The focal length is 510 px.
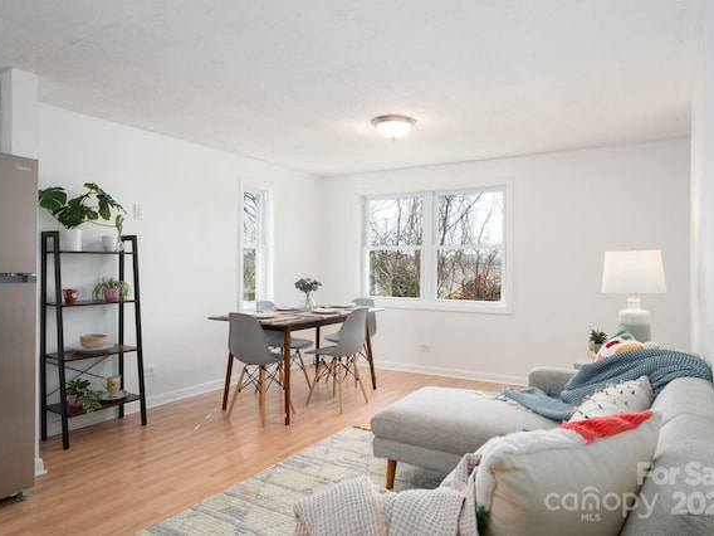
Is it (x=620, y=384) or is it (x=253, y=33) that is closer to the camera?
(x=620, y=384)

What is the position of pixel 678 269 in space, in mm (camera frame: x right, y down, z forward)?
(2930, 17, 4593)

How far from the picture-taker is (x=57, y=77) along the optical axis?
10.6 ft

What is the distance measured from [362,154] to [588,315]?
111 inches

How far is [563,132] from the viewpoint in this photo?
173 inches

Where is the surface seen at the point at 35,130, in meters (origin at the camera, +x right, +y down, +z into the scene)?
(-2.00, -0.86, 3.19)

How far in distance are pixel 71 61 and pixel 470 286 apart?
4.37 m

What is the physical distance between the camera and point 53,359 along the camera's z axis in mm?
3644

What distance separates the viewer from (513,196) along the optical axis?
5393 millimetres

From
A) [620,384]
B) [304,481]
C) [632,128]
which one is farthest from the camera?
[632,128]

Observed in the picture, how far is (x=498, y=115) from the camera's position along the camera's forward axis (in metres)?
3.91

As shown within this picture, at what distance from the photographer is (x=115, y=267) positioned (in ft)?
14.0

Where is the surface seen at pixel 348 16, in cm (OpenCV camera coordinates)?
(-4, -118, 240)

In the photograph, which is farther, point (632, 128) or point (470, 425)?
point (632, 128)

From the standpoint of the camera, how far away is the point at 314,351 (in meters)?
4.56

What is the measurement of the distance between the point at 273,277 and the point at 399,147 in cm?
211

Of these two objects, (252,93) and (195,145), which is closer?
(252,93)

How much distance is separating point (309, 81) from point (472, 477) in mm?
2702

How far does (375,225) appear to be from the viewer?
21.4 feet

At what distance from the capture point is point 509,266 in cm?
542

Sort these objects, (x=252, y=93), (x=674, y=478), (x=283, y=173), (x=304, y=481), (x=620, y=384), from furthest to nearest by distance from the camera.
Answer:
(x=283, y=173)
(x=252, y=93)
(x=304, y=481)
(x=620, y=384)
(x=674, y=478)

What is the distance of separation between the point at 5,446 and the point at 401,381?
12.0 ft

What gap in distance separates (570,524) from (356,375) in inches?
149
